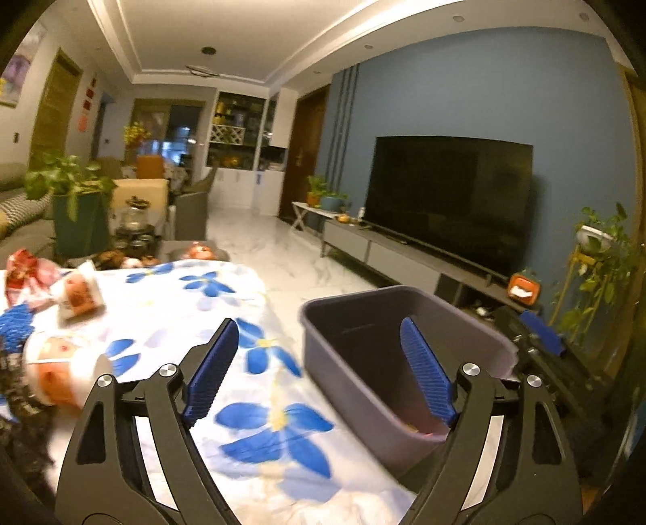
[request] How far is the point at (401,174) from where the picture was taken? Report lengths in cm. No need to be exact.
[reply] 188 cm.
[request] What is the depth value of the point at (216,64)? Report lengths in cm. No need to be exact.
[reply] That's 294 cm.
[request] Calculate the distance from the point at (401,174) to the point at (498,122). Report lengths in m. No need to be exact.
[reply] About 0.93 m apart.
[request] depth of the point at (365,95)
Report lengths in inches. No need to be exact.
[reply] About 94 in from the camera.
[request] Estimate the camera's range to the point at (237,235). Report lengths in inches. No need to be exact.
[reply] I'd estimate 113 in.
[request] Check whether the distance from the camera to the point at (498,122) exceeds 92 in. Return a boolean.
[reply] False
